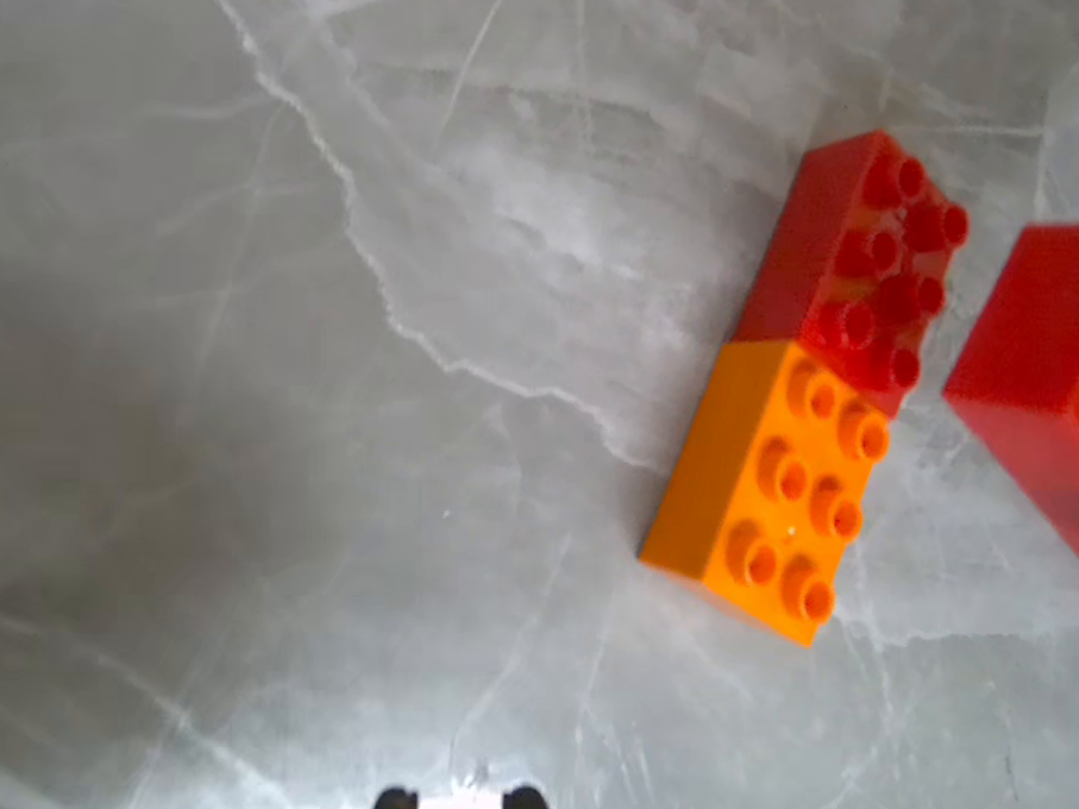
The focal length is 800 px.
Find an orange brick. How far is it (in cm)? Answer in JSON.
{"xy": [758, 521], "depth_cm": 15.3}
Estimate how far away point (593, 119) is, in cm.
15.8
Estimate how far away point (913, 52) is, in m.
0.20
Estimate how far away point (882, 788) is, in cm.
19.8
